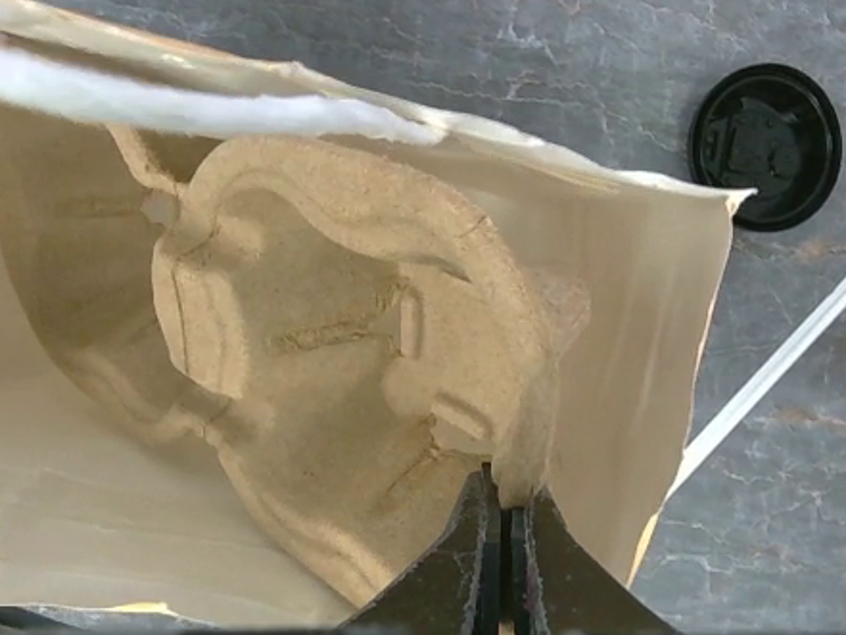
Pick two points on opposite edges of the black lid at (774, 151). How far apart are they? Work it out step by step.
Physical span: about 8.9 cm
Edges: (713, 90), (824, 201)
Span in pixels = sqrt((824 - 713)^2 + (201 - 90)^2) = 157 px
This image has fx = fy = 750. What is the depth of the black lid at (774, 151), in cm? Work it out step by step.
Depth = focal length * physical span / span in pixels = 750 * 8.9 / 157 = 42.5 cm
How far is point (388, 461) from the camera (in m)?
0.187
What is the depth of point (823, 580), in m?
0.472
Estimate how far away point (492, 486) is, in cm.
12.9
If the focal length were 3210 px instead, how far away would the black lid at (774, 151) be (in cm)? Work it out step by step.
Depth = focal length * physical span / span in pixels = 3210 * 8.9 / 157 = 182.0 cm
